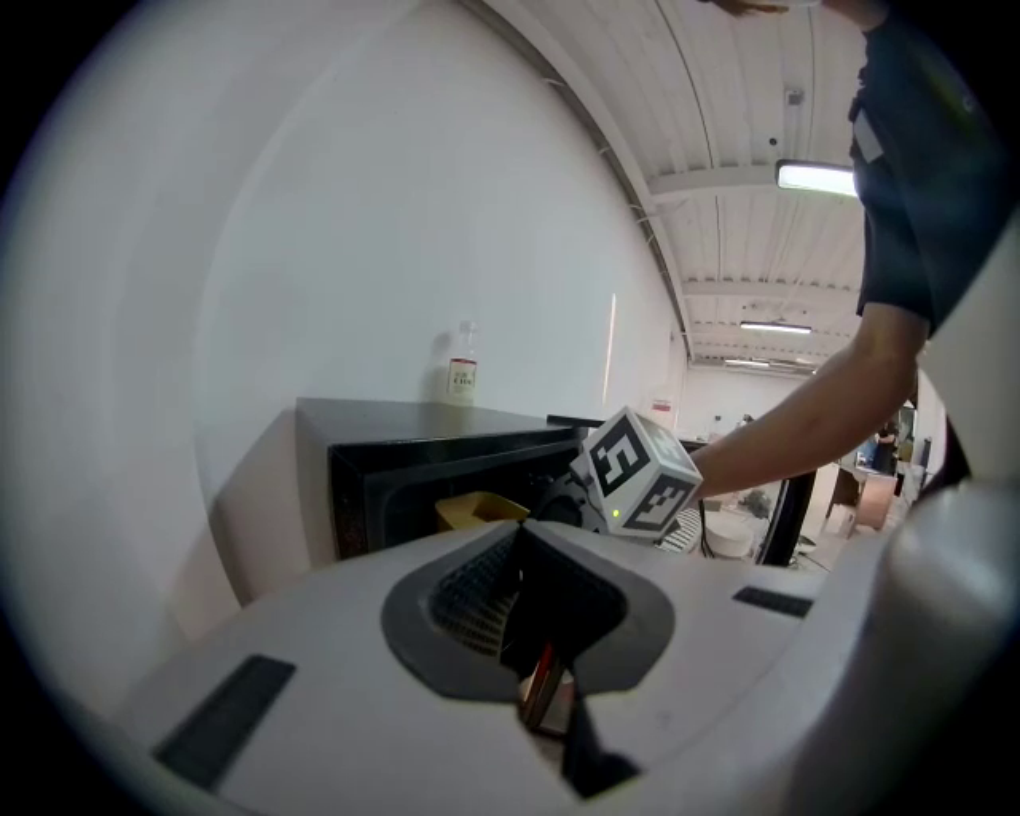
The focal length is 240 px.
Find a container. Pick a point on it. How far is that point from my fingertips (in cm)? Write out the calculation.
Where the fingertips would meet: pixel (531, 515), depth ~ 11.0 cm
Container: pixel (474, 512), depth ~ 37.6 cm
Forward = object depth - fingertip depth = 37.6 - 11.0 = 26.6 cm
Right of the fingertips ~ -7.6 cm
Down from the fingertips ~ 12.5 cm
Distance = sqrt(forward**2 + right**2 + down**2) = sqrt(26.6**2 + (-7.6)**2 + 12.5**2) = 30.4 cm
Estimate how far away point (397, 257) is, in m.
0.44
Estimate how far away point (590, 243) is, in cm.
105.1
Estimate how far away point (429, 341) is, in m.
0.53
